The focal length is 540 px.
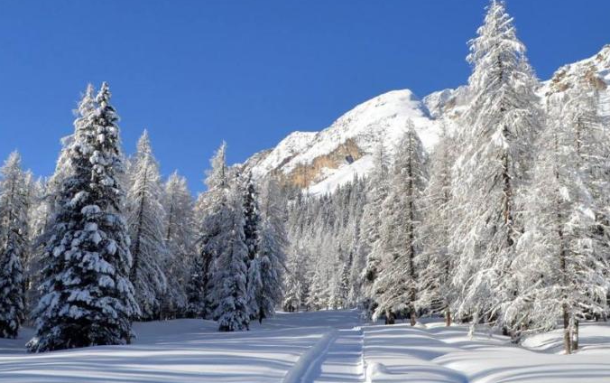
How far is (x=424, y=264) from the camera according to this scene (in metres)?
39.7

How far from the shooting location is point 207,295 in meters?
43.0

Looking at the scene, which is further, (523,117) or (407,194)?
(407,194)

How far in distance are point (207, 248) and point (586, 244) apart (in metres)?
28.2

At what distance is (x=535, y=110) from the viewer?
84.5 feet

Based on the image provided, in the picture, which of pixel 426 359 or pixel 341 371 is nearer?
pixel 341 371

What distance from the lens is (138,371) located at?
1153cm

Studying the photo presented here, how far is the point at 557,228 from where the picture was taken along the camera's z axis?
22.6 metres

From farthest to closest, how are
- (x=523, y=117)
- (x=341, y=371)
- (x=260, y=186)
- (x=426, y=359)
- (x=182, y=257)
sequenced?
(x=260, y=186), (x=182, y=257), (x=523, y=117), (x=426, y=359), (x=341, y=371)

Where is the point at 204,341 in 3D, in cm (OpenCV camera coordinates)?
(-445, 664, 2307)

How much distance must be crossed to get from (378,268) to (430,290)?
18.0 feet

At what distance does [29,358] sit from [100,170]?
34.4 feet

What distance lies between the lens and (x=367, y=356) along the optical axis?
20.3 metres

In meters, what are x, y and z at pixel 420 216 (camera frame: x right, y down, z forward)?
(7.73, 1.86, 39.69)

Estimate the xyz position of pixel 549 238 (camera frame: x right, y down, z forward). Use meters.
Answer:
(9.10, 1.91, 22.45)

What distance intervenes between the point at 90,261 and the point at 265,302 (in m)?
28.7

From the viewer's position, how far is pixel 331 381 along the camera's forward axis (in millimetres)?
14141

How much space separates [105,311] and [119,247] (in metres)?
2.92

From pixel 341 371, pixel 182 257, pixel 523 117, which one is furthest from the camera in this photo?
pixel 182 257

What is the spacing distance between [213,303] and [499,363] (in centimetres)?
2846

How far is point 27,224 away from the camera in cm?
4293

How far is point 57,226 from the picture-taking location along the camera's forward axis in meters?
22.9

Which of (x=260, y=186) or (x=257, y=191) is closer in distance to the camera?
(x=257, y=191)
